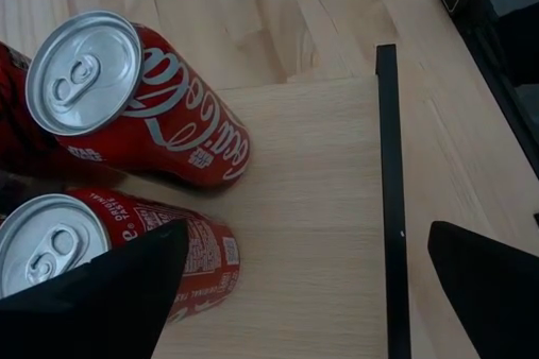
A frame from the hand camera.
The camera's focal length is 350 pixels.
Give the sideways, vertical and forward/back distances from the fingertips to the red Coca-Cola can located at (128, 107).
6.7 cm to the left, then 3.7 cm up, then 3.2 cm forward.
I need to line up with the silver can located at (50, 238). How far sideways?
9.1 cm to the left.
In the camera on the hand, the silver can located at (50, 238) is how much up or down from the gripper center line?
0.5 cm down.
How far must the jaws travel forward to reach the level of the silver can located at (50, 238)?
Approximately 0.8 cm.
